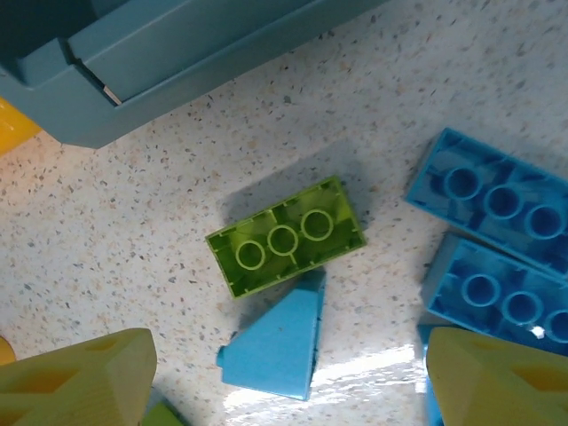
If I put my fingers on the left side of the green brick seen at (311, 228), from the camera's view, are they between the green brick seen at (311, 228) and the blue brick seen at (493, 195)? no
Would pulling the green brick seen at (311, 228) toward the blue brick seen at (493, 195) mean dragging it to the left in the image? no
